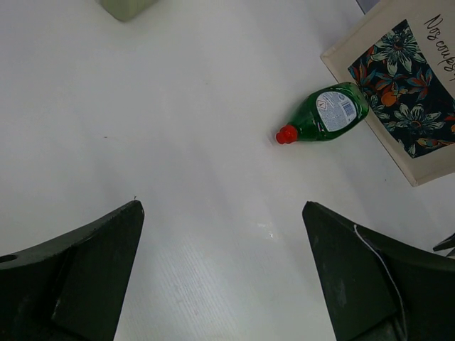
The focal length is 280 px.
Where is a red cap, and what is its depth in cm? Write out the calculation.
Location: (288, 134)
Edge pixels: (276, 134), (297, 134)
Size in pixels = 297 - 276 = 21 px
True size ≈ 3.3 cm
Distance from the camera = focal length * true size / size in pixels = 280 * 3.3 / 21 = 44.0 cm
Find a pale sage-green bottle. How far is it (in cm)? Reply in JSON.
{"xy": [125, 11], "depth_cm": 41.4}
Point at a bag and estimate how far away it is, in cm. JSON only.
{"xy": [399, 53], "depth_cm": 47.8}
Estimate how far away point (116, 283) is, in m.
0.114
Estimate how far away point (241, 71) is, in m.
0.496
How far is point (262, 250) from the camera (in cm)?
40.8
